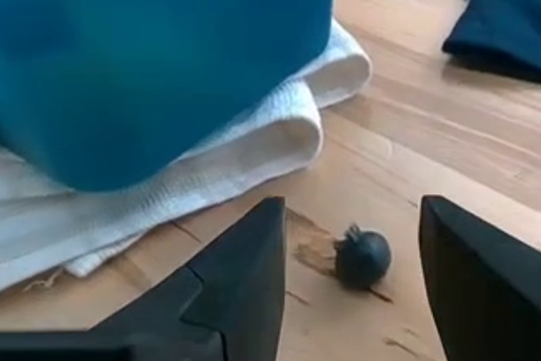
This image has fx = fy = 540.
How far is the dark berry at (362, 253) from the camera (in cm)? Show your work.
Physical size ~ 1.4 cm
Edges: (362, 232), (362, 288)
Size in pixels = 288 - 232 = 56 px
Distance = focal length * physical size / size in pixels = 540 * 1.4 / 56 = 13.5 cm
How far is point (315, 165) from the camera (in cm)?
18.3
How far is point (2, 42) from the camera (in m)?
0.11
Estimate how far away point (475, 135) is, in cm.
18.9
